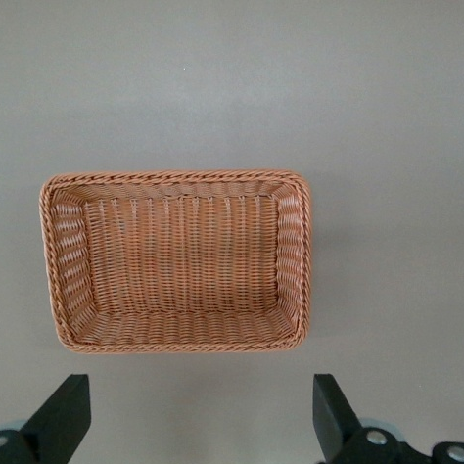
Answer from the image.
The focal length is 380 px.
The brown basket — how long is it, in cm?
Answer:
~33.9 cm
the brown basket how wide
Measure in cm.
Answer:
~23.8 cm
